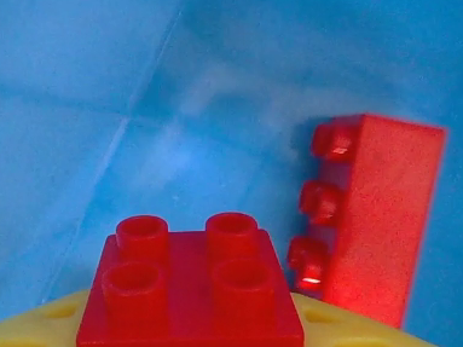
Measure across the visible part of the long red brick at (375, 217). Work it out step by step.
True size ≈ 3.1 cm
Edges: (300, 201), (426, 229)
Size in pixels = √((426 - 300)² + (229 - 201)²) = 129 px
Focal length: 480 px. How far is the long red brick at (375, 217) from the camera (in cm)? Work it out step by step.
Distance = focal length · true size / size in pixels = 480 · 3.1 / 129 = 11.5 cm
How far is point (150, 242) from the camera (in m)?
0.074
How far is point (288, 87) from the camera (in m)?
0.137
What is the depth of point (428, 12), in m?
0.132
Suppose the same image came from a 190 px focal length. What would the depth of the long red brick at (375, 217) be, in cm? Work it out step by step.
Distance = focal length · true size / size in pixels = 190 · 3.1 / 129 = 4.6 cm
